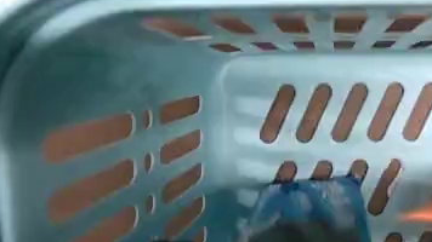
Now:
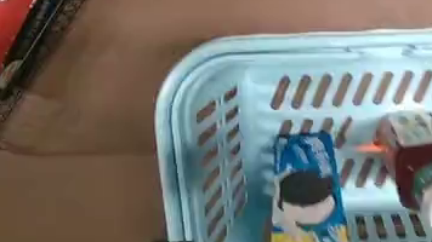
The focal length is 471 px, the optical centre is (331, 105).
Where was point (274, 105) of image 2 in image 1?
[267, 135]
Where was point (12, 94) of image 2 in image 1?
out of view
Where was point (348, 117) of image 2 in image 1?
[395, 161]
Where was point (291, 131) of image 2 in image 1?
[295, 177]
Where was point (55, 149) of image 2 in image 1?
out of view
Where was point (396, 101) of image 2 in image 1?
out of view
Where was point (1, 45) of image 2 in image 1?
out of view
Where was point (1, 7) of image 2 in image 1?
out of view
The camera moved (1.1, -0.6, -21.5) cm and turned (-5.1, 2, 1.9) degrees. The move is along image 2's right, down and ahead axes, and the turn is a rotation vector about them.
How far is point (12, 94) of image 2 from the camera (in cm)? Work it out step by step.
Same point in image 1: out of view, so can't triangulate
Estimated depth ≈ 48.5 cm
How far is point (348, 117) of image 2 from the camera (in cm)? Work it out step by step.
Same point in image 1: (395, 161)
Lens distortion: small
Corrected for the turn = (395, 161) rotated by (5.1, -2, -1.9) degrees = (379, 117)
Parallax in x = 379 - 348 = 31 px
Pixels from centre = 379 - 331 = 48 px
Depth = (focal length × move right - pixels from centre × move ahead) / parallax = (471 × 1.1 - 48 × (-21.5)) / 31 = (518.1 - (-1032)) / 31 = 1550.1 / 31 = 50.0 cm
